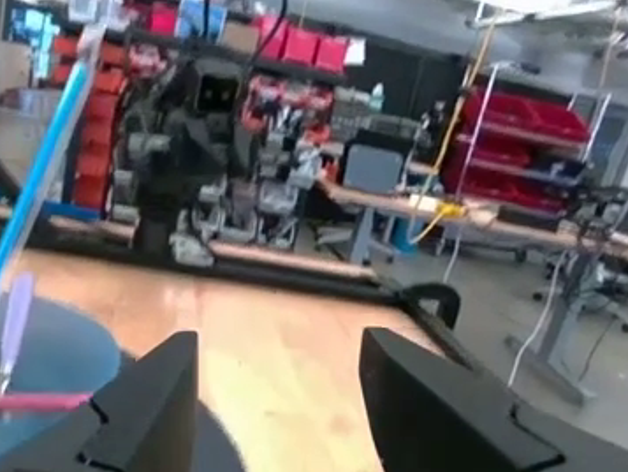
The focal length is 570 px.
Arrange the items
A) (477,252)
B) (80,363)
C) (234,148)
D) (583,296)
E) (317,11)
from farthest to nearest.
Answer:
1. (477,252)
2. (317,11)
3. (583,296)
4. (234,148)
5. (80,363)

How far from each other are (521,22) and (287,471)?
544.4cm

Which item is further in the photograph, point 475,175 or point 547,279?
point 547,279

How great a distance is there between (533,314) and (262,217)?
241.3 centimetres

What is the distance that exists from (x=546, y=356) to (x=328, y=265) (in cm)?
252.6

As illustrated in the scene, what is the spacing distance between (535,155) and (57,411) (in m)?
4.467

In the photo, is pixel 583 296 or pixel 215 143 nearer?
pixel 215 143

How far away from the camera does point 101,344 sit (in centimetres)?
37.8

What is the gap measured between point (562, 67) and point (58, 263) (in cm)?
546.8

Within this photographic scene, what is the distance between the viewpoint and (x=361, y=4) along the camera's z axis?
5.021 metres

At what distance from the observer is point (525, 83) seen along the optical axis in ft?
16.243

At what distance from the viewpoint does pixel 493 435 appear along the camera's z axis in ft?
0.223

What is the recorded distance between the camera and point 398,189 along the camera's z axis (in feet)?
8.337

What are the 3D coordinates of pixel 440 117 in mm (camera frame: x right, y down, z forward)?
(898, -865, 4377)

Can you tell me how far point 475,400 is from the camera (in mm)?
77

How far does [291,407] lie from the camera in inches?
19.37

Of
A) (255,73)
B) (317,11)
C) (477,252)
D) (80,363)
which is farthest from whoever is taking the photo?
(477,252)

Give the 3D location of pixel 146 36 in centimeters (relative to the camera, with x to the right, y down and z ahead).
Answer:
(-64.5, -77.0, 213.1)

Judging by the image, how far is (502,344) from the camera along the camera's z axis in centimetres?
331.6

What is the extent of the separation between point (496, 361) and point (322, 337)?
259.5 cm

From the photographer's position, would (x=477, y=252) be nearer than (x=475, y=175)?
No

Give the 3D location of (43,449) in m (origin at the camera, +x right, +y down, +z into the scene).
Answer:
(-0.029, 0.023, 0.057)

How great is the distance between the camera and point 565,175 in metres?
4.349
